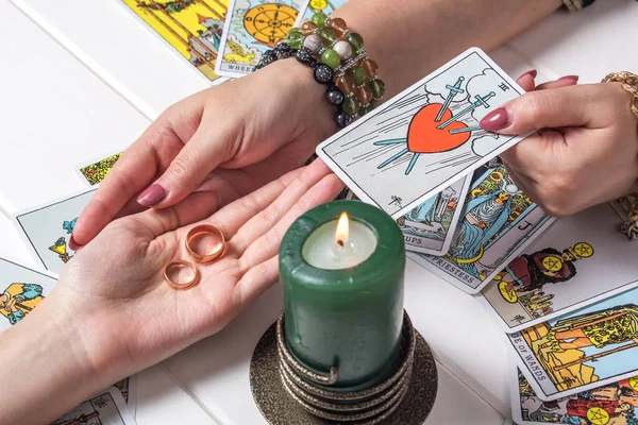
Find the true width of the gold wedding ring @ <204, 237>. 2.2 centimeters
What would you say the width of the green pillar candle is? Approximately 5.4 centimeters.
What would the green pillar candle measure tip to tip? 8.7 centimeters or so.
